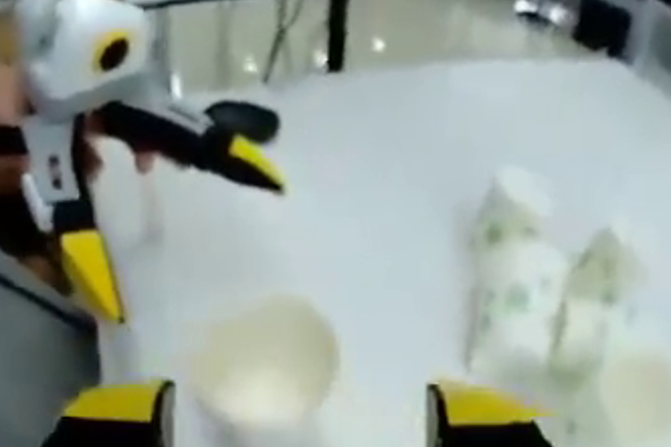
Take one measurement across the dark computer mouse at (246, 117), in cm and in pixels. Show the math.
Actual size ≈ 7.8 cm
Opposite edges: (216, 102), (276, 132)
Size in pixels = √((276 − 216)² + (132 − 102)²) = 67 px
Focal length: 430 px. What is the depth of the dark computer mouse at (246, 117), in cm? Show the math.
Depth = focal length × actual size / size in pixels = 430 × 7.8 / 67 = 50.1 cm
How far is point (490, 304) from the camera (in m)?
0.258
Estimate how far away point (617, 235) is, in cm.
25.0
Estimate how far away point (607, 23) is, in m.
3.007
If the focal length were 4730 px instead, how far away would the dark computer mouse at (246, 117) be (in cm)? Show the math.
Depth = focal length × actual size / size in pixels = 4730 × 7.8 / 67 = 550.7 cm
